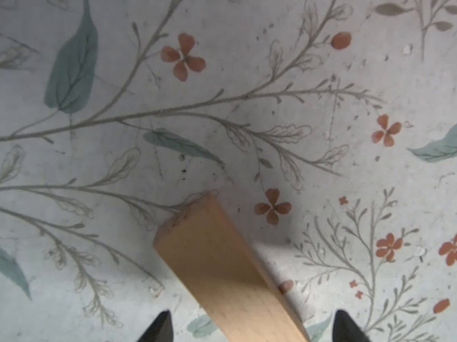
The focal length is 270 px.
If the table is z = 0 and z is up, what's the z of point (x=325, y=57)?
0 millimetres
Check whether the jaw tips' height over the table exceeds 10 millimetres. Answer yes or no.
yes
